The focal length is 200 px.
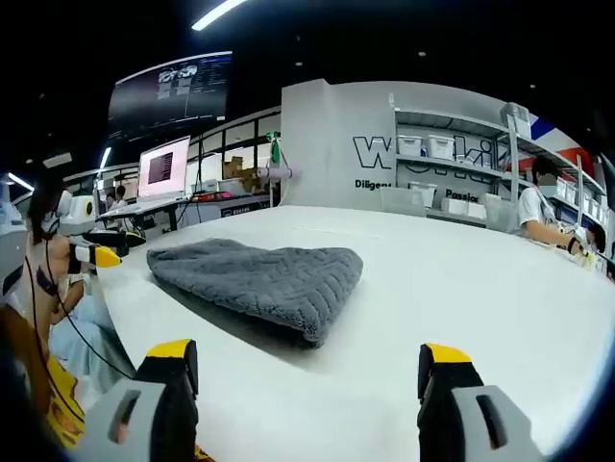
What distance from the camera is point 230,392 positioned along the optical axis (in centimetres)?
11.4

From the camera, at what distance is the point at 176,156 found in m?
0.60

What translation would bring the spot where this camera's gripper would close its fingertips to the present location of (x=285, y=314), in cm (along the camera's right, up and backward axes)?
(-3.0, 0.0, -3.0)

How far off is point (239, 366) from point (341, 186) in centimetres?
259.0

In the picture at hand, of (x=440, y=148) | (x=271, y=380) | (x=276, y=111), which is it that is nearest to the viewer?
(x=271, y=380)

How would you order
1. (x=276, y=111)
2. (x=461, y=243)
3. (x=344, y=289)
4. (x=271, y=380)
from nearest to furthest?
(x=271, y=380)
(x=344, y=289)
(x=461, y=243)
(x=276, y=111)

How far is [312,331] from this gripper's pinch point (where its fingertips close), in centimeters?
2.8

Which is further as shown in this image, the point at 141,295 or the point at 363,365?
the point at 141,295

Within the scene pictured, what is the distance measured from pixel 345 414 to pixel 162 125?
2.855 feet

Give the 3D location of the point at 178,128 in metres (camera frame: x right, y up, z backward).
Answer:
(-0.485, 0.436, -0.540)

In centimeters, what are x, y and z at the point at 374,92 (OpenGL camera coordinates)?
(87.4, 205.6, -204.3)

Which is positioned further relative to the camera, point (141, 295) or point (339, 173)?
point (339, 173)

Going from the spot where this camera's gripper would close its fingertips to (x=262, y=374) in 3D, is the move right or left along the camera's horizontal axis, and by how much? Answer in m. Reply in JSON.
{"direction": "left", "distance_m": 0.048}

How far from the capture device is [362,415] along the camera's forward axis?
0.10 meters

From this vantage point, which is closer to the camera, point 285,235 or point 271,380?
point 271,380

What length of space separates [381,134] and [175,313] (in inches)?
105.44

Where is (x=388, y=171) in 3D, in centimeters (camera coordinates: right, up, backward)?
(97.4, 90.9, -223.2)

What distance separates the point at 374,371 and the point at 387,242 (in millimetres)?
372

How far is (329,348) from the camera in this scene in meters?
0.16

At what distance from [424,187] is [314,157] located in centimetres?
147.6

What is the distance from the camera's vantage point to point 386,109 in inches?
80.42

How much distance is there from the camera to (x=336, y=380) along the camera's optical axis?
130mm

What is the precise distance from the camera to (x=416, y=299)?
0.23 meters

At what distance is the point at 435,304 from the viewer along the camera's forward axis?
0.21 meters

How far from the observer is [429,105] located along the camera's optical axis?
1825 mm

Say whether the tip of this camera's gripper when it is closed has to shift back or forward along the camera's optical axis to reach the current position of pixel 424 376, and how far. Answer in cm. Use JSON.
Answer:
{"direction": "back", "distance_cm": 5.7}

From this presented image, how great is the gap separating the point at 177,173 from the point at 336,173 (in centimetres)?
219.6
